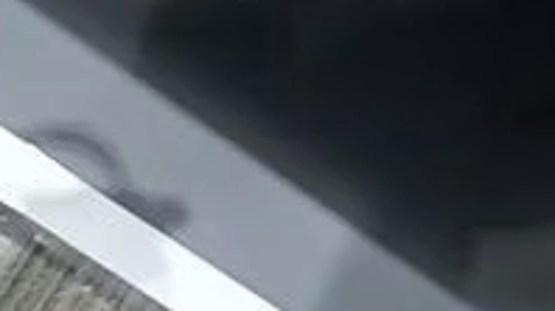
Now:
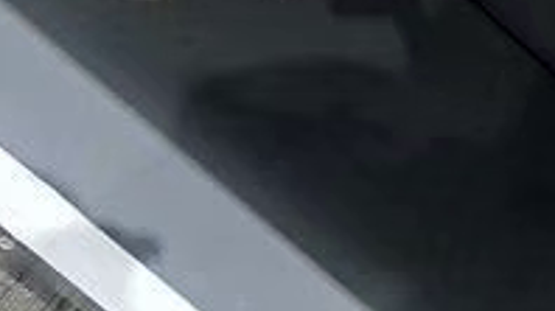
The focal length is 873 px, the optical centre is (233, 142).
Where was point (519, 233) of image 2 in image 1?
[492, 130]
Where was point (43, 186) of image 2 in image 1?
out of view
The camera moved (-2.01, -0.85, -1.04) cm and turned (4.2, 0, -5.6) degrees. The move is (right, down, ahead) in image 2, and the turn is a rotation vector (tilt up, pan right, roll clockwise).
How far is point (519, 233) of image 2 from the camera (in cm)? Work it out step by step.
Match in image 1: (492, 130)
Lens distortion: small
Corrected for the turn = (492, 130) rotated by (-4.2, 0, 5.6) degrees = (490, 219)
Disparity in x = 490 - 519 = -29 px
Pixels from centre = 490 - 233 = 257 px
Depth = (focal length × move right - pixels from centre × move ahead) / disparity = (873 × (-2.01) - 257 × (-1.04)) / (-29) = (-1754.73 - (-267.28)) / (-29) = -1487.45 / (-29) = 51.3 cm
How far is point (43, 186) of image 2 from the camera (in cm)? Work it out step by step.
Match in image 1: out of view, so can't triangulate
Estimated depth ≈ 39.6 cm
